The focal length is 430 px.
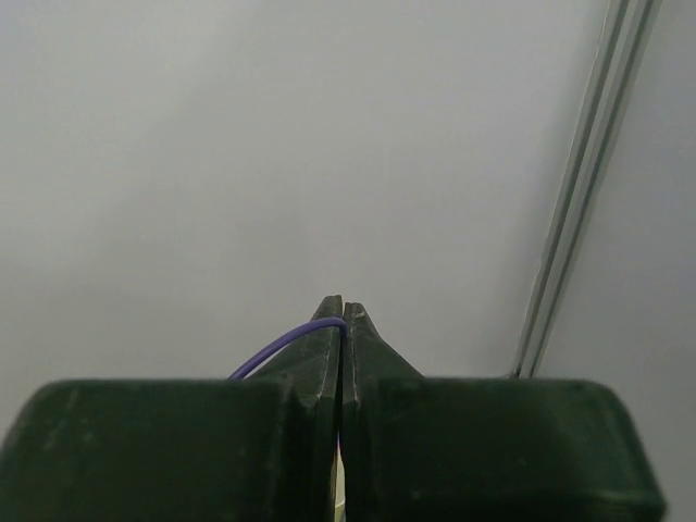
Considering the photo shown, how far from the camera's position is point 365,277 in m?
0.50

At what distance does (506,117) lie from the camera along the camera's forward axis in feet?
1.47

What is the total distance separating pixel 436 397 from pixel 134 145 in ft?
1.24

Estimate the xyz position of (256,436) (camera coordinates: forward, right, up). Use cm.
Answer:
(3.3, -0.7, -1.4)

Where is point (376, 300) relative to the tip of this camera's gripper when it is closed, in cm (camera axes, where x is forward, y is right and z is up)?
(38.2, 3.7, -3.2)

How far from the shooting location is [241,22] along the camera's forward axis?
0.32 metres

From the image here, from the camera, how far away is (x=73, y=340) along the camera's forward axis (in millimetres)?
421

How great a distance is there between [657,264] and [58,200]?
58.3 cm

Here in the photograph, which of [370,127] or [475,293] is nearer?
[370,127]

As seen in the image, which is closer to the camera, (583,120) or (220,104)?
(220,104)

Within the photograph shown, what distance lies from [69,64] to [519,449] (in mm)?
380

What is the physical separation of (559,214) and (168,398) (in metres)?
0.59

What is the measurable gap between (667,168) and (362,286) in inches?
13.27

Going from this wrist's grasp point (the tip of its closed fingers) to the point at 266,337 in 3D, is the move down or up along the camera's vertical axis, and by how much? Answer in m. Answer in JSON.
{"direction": "down", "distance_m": 0.074}

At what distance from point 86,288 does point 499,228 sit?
1.514ft

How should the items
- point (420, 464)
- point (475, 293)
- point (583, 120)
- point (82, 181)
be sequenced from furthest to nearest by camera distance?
point (475, 293) > point (583, 120) > point (82, 181) > point (420, 464)

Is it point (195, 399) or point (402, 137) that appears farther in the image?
point (402, 137)

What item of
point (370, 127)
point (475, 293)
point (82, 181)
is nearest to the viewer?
point (82, 181)

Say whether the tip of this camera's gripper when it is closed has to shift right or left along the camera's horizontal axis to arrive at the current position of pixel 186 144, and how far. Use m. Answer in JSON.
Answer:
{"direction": "left", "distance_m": 0.135}

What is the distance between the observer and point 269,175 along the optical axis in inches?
15.63

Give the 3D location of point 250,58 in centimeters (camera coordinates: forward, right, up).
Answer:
(33.9, -7.9, 16.2)

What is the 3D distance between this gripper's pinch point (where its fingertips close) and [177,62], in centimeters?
27.7

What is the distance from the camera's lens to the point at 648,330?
480mm

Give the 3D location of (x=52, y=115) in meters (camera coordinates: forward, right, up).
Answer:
(0.316, -0.223, 0.109)

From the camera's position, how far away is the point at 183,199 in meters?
0.38

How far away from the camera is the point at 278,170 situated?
0.40 meters

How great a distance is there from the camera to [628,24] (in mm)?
423
